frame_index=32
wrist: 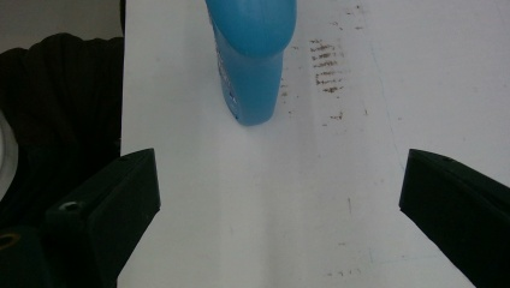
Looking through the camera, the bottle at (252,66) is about 17.1 centimeters away.
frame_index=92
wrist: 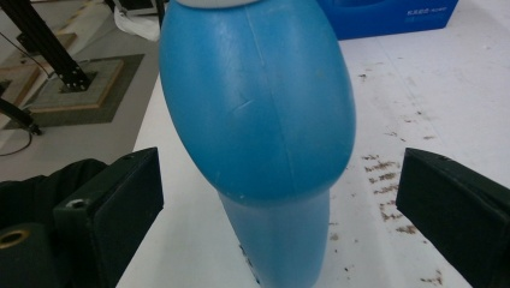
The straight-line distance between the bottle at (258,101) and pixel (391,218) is 18.1 centimeters.
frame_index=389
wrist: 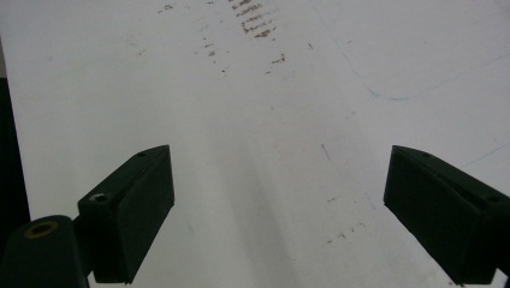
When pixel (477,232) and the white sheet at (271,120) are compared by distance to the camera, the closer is pixel (477,232).
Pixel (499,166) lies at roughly 21.6 centimeters from the camera.
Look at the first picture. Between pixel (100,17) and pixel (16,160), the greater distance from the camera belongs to pixel (100,17).
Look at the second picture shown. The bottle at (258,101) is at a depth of 6.2 centimeters.
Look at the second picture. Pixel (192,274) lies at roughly 18.7 centimeters from the camera.
